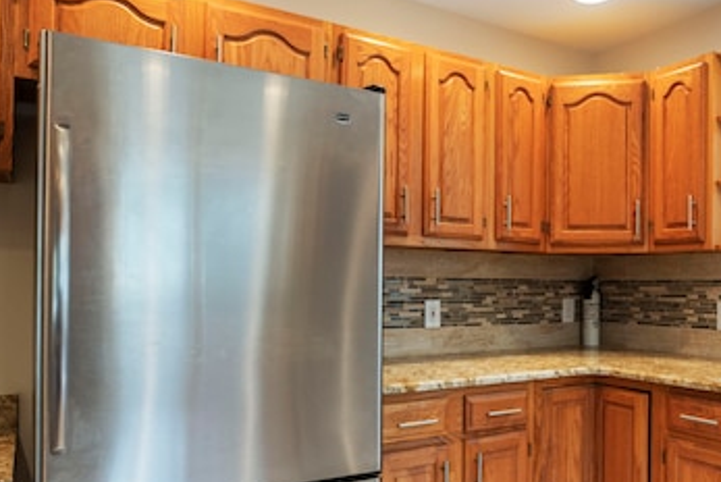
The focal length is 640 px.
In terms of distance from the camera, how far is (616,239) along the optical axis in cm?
271

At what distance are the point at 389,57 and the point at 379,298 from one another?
3.60 feet

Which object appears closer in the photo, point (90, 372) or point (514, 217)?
point (90, 372)

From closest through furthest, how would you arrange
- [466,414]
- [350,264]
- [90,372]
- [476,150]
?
[90,372] → [350,264] → [466,414] → [476,150]

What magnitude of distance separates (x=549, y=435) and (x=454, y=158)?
3.83ft

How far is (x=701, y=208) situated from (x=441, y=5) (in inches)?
57.4

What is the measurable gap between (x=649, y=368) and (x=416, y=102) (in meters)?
1.39

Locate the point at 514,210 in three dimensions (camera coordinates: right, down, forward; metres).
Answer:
(0.68, -0.13, 2.74)

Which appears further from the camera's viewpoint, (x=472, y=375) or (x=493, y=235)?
(x=493, y=235)

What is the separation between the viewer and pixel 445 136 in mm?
2620

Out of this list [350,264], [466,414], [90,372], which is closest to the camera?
[90,372]

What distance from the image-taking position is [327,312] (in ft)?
5.86

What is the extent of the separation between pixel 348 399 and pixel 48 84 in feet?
3.42

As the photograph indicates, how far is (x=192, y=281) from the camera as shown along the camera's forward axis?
1.64 meters

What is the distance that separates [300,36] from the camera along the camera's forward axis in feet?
7.77

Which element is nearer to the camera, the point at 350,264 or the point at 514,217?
the point at 350,264

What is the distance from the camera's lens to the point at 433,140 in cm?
259

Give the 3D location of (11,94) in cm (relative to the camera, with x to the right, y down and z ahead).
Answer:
(-93, -39, 196)

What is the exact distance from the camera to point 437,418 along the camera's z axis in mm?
2152

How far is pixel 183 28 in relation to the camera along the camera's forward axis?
87.0 inches

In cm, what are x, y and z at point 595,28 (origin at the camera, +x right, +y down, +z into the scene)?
(116, -105, 311)

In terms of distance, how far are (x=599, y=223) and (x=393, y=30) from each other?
1244mm

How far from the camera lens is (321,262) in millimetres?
1788
